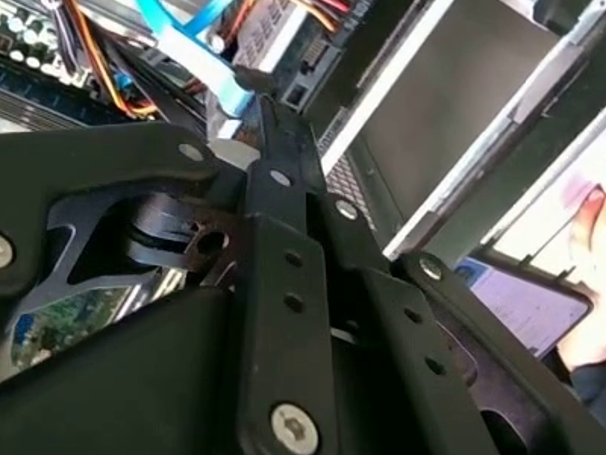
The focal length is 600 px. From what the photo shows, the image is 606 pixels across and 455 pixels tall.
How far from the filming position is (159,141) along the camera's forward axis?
0.350ft

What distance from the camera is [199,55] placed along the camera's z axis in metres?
0.16

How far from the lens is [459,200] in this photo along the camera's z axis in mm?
231

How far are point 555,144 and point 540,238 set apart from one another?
29.1 cm

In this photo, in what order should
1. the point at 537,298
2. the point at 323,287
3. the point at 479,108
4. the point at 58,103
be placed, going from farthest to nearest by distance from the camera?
the point at 537,298 → the point at 58,103 → the point at 479,108 → the point at 323,287

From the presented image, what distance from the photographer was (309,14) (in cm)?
20.7

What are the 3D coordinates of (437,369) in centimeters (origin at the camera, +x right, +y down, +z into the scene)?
(1.9, 2.0, 9.0)

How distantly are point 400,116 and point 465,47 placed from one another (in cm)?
5.0

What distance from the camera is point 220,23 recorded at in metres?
0.28

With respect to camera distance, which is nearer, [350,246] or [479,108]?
[350,246]

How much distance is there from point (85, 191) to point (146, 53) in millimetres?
229

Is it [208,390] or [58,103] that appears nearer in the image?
[208,390]

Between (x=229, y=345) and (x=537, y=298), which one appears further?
(x=537, y=298)

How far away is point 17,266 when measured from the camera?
6.8 centimetres

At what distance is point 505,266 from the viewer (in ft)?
1.62

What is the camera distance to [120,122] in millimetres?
343

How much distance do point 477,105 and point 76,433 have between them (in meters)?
0.24

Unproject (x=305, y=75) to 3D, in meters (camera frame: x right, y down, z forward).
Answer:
(0.001, -0.054, 0.212)

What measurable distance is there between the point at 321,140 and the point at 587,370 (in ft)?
1.77

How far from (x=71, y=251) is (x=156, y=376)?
3.4cm

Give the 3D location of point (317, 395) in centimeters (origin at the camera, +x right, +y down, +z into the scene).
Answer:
(0.2, 1.9, 7.2)

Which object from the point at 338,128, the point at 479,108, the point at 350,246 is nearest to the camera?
the point at 350,246

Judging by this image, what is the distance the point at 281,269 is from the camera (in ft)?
0.30
